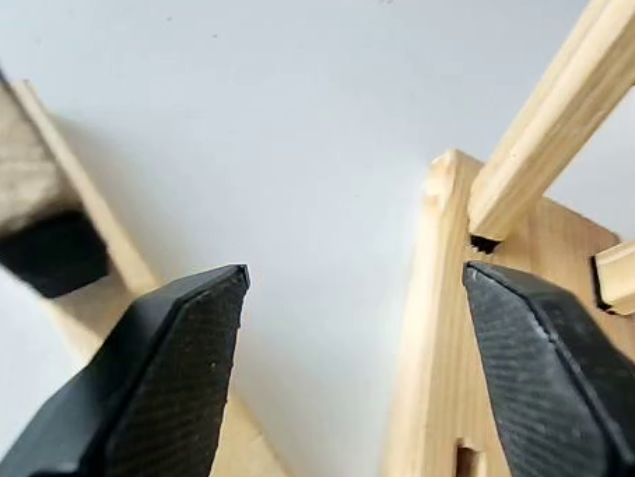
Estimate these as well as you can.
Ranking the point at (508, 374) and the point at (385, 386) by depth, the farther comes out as the point at (385, 386).
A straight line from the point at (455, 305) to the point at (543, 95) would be 3.8 inches long.
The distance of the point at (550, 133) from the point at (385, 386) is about 5.0 inches.
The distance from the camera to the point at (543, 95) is 6.5 inches.
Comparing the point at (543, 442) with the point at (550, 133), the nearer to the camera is the point at (543, 442).
